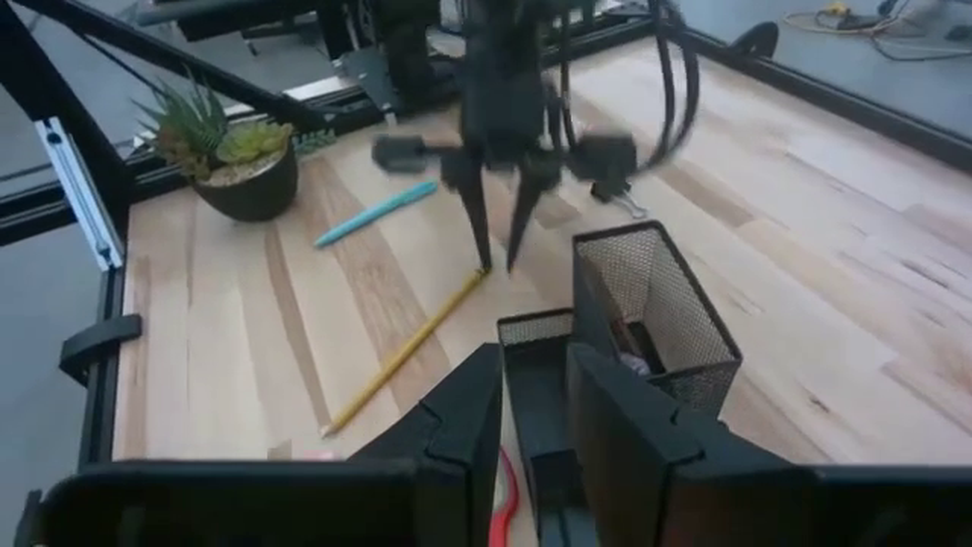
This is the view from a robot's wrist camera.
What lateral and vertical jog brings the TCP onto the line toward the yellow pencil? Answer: left by 8.2 cm / down by 13.2 cm
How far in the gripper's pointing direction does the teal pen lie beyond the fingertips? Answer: around 40.1 cm
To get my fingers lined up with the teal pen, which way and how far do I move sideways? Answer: left by 8.1 cm
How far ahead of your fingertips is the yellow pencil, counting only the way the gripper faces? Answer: around 21.3 cm
